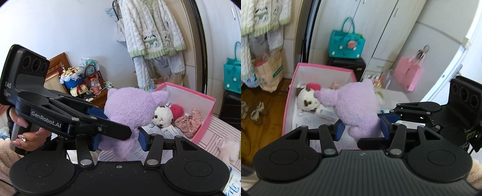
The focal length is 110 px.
[request] Along the viewing direction, how far away is the teal bag near (346, 43) in m? Roughly is fine.
[reply] 0.85
[request] Along the viewing direction, how far away is the pink paper bag near (407, 75) in m? Roughly is fine.
[reply] 1.08
[request] Along the viewing direction, how far away is the pink box near (290, 93) in m? Roughly is fine.
[reply] 0.25
